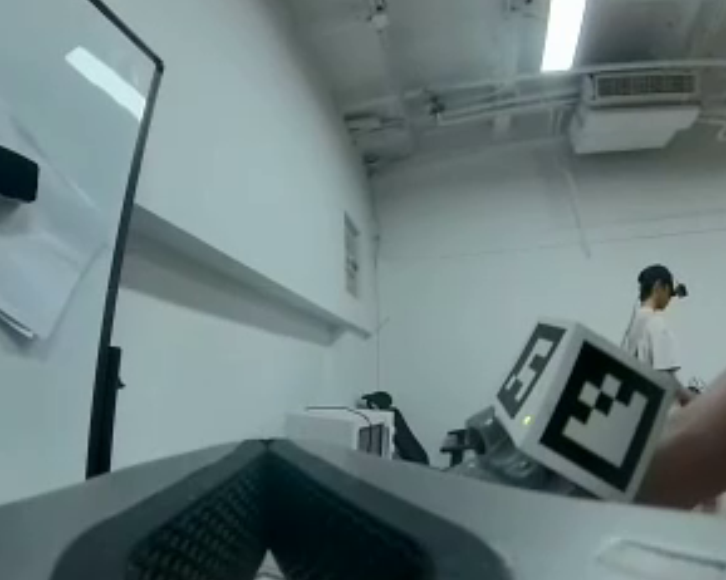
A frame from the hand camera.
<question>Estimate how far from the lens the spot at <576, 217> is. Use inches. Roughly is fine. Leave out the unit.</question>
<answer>128</answer>
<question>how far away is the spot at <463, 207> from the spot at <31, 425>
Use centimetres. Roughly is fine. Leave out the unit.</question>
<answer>357</answer>
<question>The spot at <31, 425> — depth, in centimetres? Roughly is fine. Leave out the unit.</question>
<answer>36</answer>
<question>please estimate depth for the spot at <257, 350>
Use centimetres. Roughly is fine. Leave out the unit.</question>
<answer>165</answer>
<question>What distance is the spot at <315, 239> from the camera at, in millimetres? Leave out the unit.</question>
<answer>2043</answer>
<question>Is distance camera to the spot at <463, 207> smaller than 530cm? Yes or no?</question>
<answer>yes</answer>
